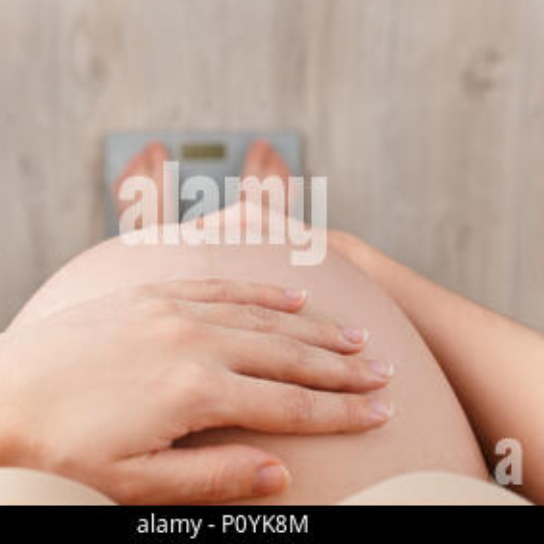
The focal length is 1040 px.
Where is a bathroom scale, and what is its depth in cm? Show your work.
Position in the image: (193, 158)
Opposite edges: (104, 170), (300, 143)
Span in pixels = sqrt((300 - 104)^2 + (170 - 143)^2) = 198 px
Actual span: about 30.0 cm
Depth = focal length * actual span / span in pixels = 1040 * 30.0 / 198 = 157.6 cm
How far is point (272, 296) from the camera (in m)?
0.975
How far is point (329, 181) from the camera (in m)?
1.626
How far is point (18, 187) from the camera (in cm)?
156.2
